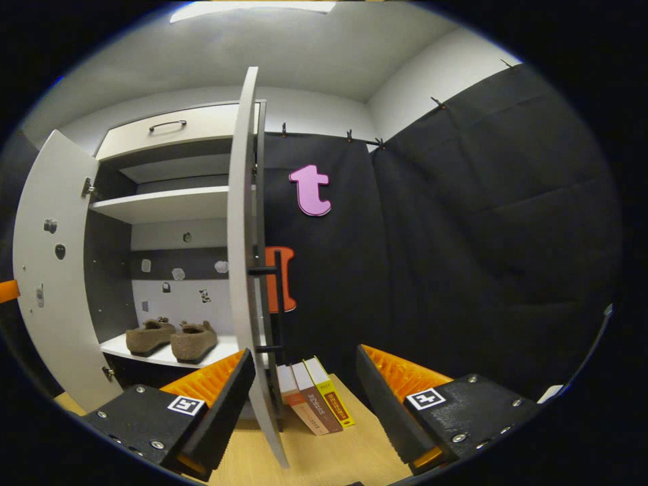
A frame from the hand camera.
what depth is the spot at pixel (152, 217) at
56.2 cm.
what depth is the spot at pixel (267, 217) at
90.8 cm.
what depth is the spot at pixel (314, 139) at
110.1 cm.
what depth is the spot at pixel (337, 372) at
83.9 cm.
what depth is the spot at pixel (164, 341) at
41.6 cm.
what depth is the spot at pixel (154, 383) at
40.5 cm.
What's the distance to the spot at pixel (418, 291) from the camera position?
88.0 cm.
